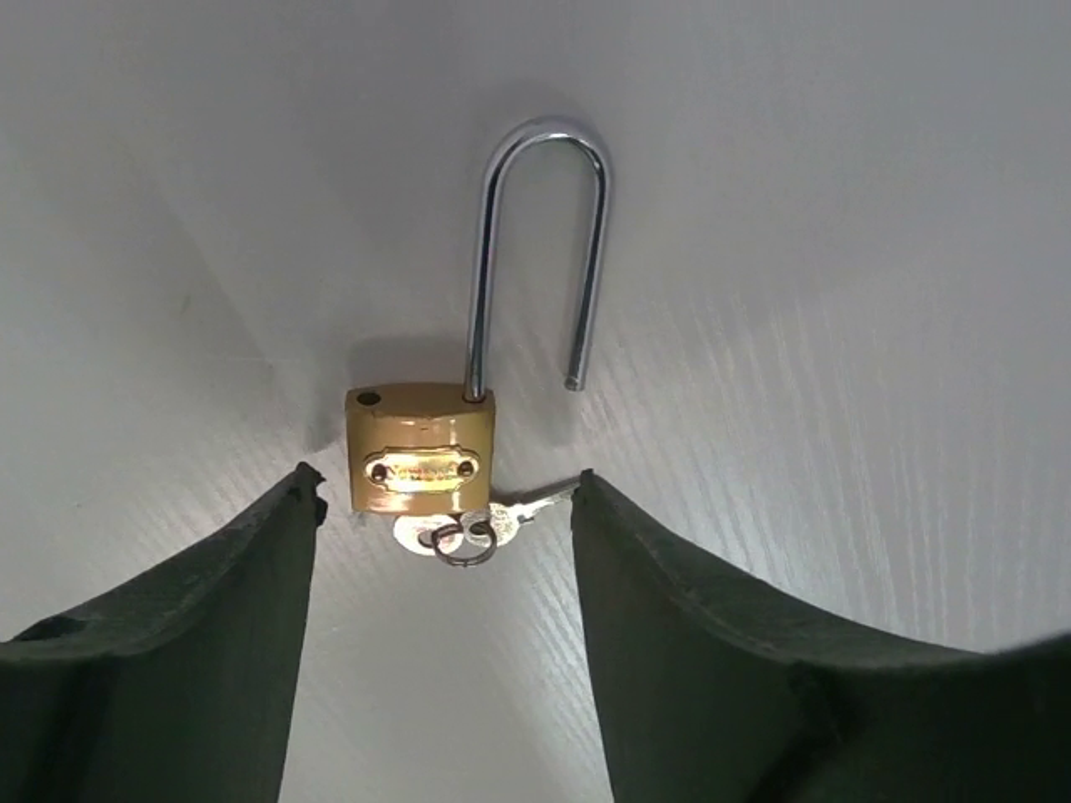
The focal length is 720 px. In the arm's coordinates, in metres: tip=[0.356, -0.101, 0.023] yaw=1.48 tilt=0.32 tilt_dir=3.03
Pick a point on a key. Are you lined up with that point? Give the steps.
Key: pixel (509, 514)
Where the gripper would land: (446, 483)
Offset right in the image ≈ 0.014 m
Offset up in the image ≈ -0.016 m
Image right, in the arm's axes = (cos(yaw), sin(yaw)) = (cos(1.48), sin(1.48)) = (0.091, 0.996)
Image up, in the arm's axes = (-sin(yaw), cos(yaw)) = (-0.996, 0.091)
Move = offset right × image right + offset up × image up = 0.014 × (0.091, 0.996) + (-0.016) × (-0.996, 0.091) = (0.017, 0.012) m
Goal = tip + move = (0.356, -0.101) + (0.017, 0.012) = (0.373, -0.089) m
Distance to move = √(0.017² + 0.012²) = 0.021 m
Lined up (within 0.02 m)? 0.021 ≥ 0.02, so no
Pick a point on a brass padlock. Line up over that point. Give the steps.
Brass padlock: pixel (415, 422)
Where the gripper would land: (446, 483)
Offset right in the image ≈ -0.006 m
Offset up in the image ≈ 0.015 m
Image right, in the arm's axes = (cos(yaw), sin(yaw)) = (cos(1.48), sin(1.48)) = (0.091, 0.996)
Image up, in the arm's axes = (-sin(yaw), cos(yaw)) = (-0.996, 0.091)
Move = offset right × image right + offset up × image up = -0.006 × (0.091, 0.996) + 0.015 × (-0.996, 0.091) = (-0.015, -0.005) m
Goal = tip + move = (0.356, -0.101) + (-0.015, -0.005) = (0.341, -0.106) m
Distance to move = √((-0.015)² + (-0.005)²) = 0.016 m
Already lined up (within 0.02 m)? 0.016 < 0.02, so yes
